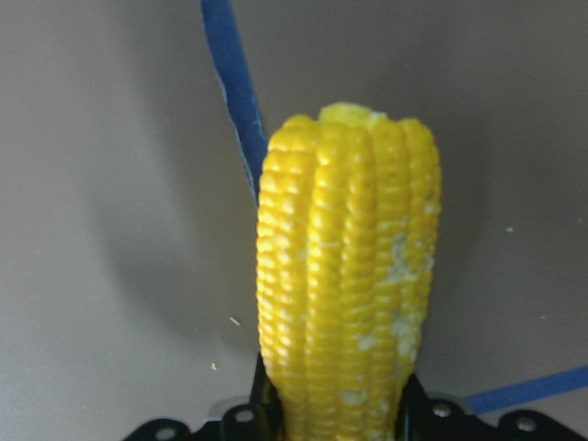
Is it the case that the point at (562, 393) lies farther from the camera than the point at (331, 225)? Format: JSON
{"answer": true}
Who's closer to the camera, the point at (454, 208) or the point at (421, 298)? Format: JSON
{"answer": "point at (421, 298)"}
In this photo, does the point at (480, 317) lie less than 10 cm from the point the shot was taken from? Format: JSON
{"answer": false}
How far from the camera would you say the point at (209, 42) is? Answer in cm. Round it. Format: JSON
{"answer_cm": 14}
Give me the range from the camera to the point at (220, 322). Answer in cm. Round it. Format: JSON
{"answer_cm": 16}
